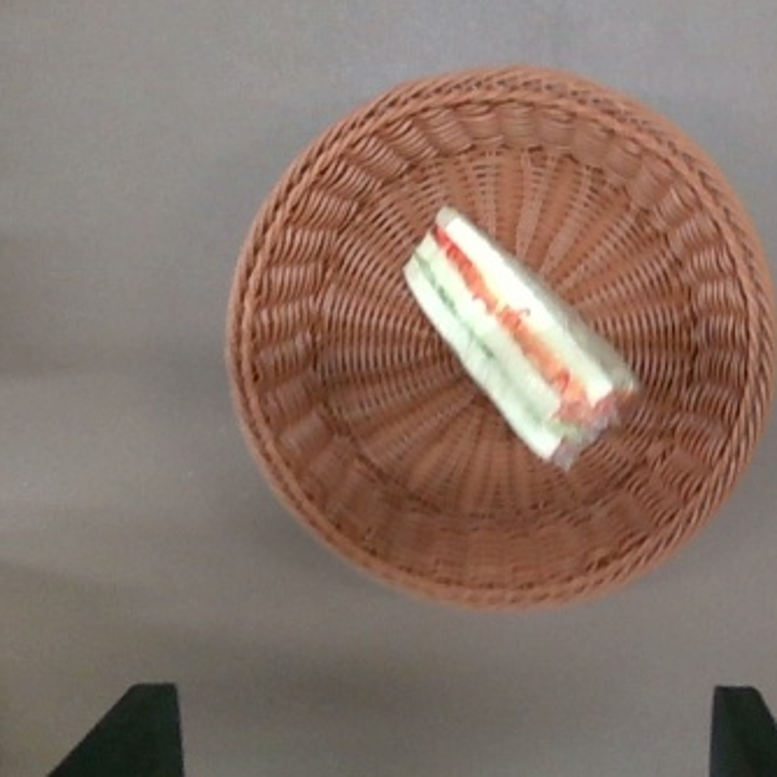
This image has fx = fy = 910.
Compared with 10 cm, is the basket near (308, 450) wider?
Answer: Yep.
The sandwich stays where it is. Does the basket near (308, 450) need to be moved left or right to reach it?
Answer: Right.
